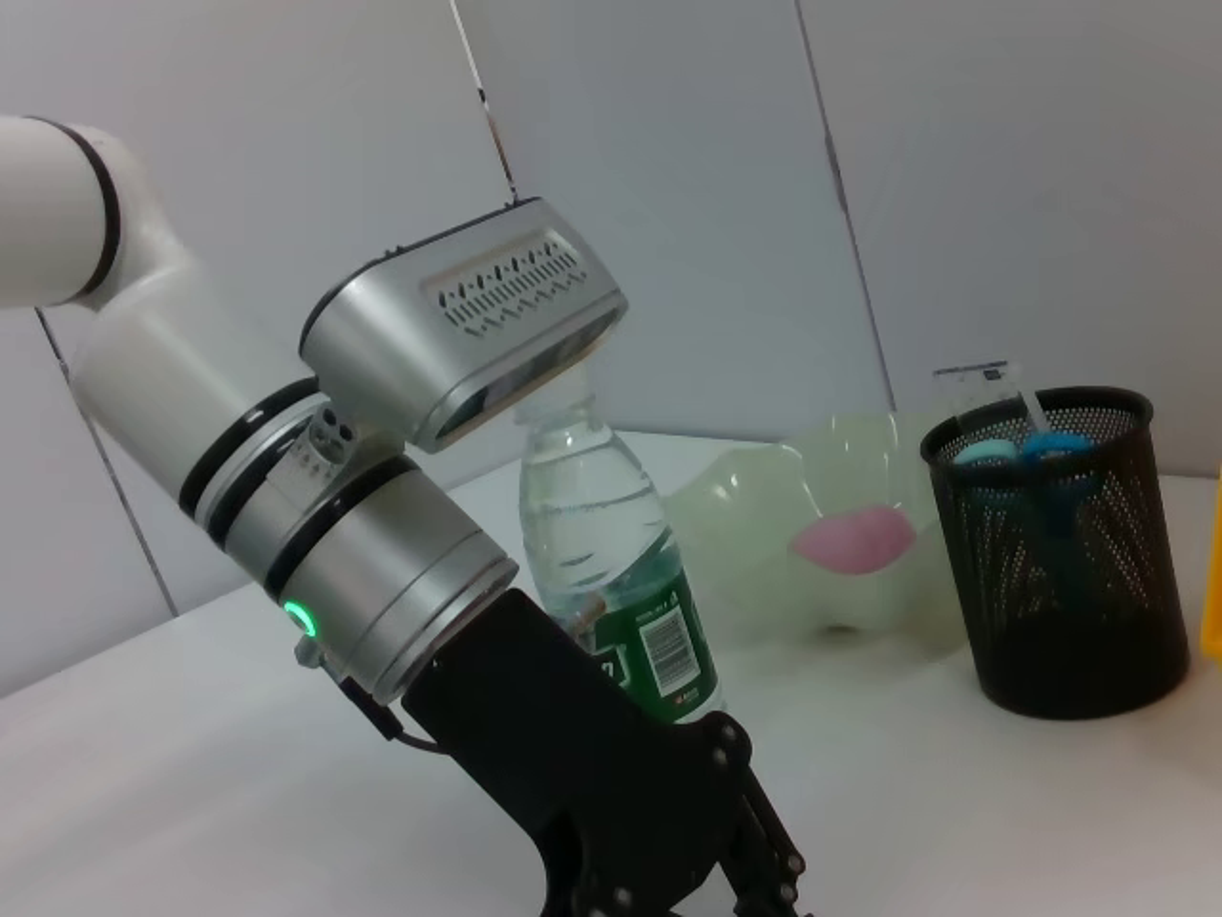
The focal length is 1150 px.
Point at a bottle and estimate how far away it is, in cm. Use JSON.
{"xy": [604, 562], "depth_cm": 45.1}
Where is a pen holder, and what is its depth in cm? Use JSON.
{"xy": [1058, 549], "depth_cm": 41.6}
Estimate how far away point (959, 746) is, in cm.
44.5
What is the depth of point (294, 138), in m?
0.947
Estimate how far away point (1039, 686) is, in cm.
44.1
